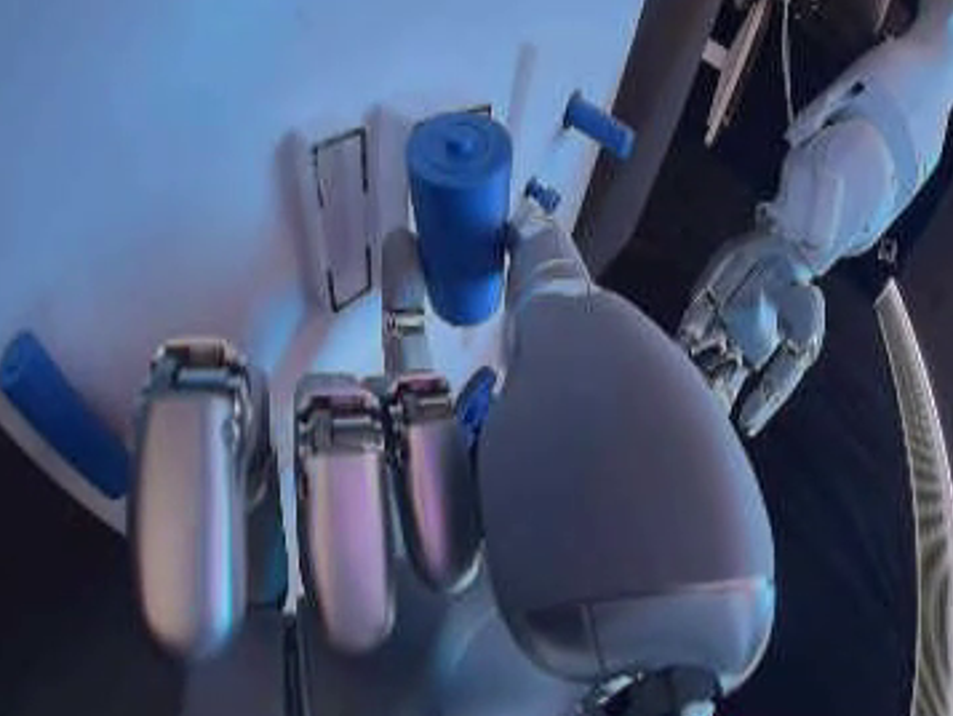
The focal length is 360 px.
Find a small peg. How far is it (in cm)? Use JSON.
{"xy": [599, 124], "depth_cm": 19.3}
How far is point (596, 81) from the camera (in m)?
0.22
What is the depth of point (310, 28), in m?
0.08
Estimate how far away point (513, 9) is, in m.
0.13
